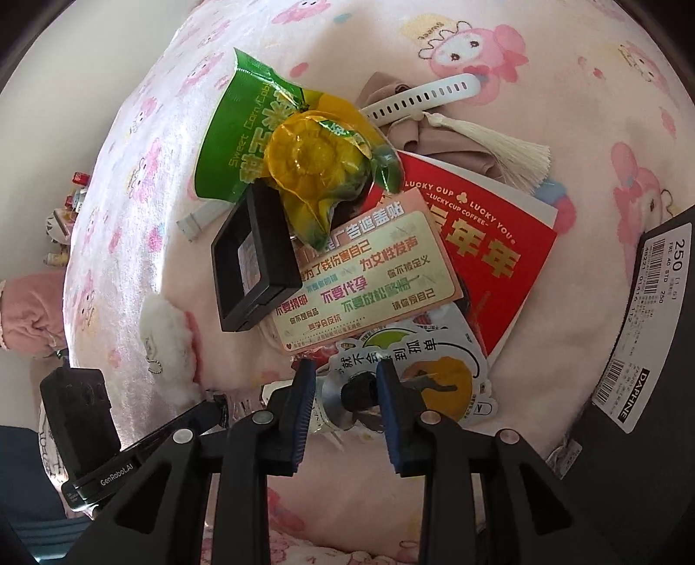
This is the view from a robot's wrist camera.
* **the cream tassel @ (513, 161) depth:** 3.7 inches.
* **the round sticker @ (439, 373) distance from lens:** 4.0 inches.
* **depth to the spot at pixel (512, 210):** 3.5 inches.
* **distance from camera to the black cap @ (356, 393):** 4.3 inches.
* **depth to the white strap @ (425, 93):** 4.1 inches.
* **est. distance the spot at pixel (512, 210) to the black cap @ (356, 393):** 3.9 inches.
